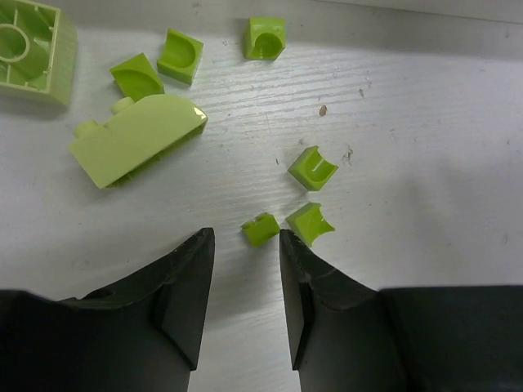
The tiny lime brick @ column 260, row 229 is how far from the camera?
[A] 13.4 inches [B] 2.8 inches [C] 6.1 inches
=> C
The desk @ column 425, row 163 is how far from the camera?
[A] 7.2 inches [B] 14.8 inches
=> A
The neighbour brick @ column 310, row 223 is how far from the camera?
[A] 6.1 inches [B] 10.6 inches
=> A
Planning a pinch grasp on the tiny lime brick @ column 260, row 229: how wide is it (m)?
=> 0.016 metres.
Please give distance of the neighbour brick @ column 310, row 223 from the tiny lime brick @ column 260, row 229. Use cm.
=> 2.5 centimetres.
